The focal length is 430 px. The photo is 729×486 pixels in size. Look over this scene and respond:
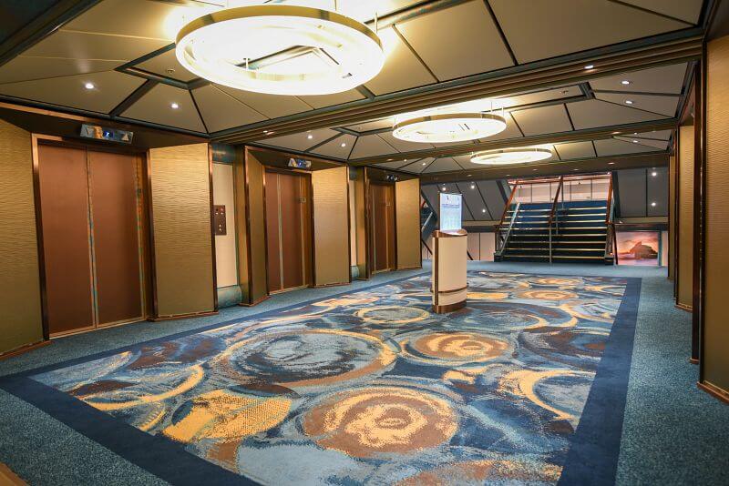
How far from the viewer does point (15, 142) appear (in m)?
4.95

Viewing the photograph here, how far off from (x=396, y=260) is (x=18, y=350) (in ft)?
29.9

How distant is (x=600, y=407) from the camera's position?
309 centimetres

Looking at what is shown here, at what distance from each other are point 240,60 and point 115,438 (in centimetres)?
361

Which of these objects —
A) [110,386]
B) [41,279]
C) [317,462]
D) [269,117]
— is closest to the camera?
[317,462]

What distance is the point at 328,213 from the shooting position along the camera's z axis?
9.73 metres

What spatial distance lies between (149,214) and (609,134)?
782 cm

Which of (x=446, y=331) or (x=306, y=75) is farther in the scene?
(x=446, y=331)

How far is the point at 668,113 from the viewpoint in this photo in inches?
252

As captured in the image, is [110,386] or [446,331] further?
[446,331]

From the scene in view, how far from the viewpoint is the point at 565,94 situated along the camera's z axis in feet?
19.7

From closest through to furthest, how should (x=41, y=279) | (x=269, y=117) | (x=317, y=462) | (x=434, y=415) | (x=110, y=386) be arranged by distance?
(x=317, y=462)
(x=434, y=415)
(x=110, y=386)
(x=41, y=279)
(x=269, y=117)

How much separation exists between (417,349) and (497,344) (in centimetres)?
91

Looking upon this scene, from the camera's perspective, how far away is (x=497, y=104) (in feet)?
21.6

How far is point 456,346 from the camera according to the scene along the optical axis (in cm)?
468

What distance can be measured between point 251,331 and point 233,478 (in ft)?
11.0

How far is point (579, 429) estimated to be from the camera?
278 centimetres

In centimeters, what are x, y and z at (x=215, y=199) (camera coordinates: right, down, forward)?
(-256, -74, 730)

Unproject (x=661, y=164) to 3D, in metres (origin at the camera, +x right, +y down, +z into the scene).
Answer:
(7.30, -1.94, 10.47)

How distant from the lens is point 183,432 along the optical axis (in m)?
2.87

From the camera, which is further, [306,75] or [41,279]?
[41,279]

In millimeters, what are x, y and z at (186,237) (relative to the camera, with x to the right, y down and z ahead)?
(-2785, -78, 6645)

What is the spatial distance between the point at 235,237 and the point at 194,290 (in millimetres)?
1326
